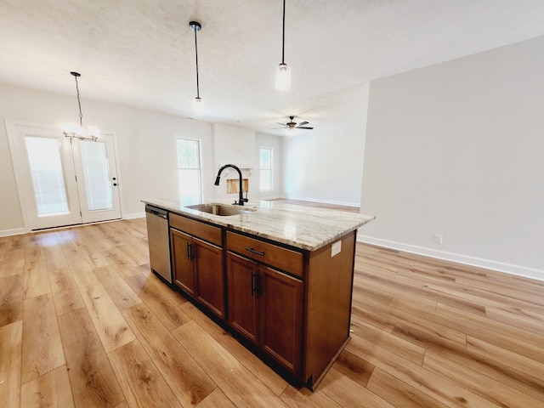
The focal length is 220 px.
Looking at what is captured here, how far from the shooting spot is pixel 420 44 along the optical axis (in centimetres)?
247

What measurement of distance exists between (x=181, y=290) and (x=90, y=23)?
2.87 meters

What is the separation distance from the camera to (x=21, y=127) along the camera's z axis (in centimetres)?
396

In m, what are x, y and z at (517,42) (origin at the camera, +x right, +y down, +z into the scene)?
(2.73, -1.80, 2.40)

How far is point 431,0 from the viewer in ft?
6.10

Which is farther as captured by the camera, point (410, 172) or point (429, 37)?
point (410, 172)

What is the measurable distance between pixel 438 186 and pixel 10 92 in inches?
285

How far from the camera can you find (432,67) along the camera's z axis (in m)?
2.91

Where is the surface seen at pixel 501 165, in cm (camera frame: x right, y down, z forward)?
(278, -47, 262)

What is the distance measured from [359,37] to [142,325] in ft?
11.6

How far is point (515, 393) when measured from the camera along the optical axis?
1.24 meters

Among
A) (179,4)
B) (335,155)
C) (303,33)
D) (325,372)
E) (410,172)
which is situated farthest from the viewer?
(335,155)

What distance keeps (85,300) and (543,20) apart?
5182 mm

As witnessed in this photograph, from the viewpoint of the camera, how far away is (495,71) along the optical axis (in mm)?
2549

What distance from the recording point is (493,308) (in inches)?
78.6

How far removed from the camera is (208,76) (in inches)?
135

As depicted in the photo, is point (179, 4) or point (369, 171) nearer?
point (179, 4)

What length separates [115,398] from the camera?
1194 mm

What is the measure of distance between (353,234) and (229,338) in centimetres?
122

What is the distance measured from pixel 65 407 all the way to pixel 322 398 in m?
1.39

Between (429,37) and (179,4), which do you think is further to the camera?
(429,37)

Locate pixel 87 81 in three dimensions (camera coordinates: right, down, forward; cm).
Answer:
(-309, -206, 362)

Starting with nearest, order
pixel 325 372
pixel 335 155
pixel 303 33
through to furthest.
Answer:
1. pixel 325 372
2. pixel 303 33
3. pixel 335 155
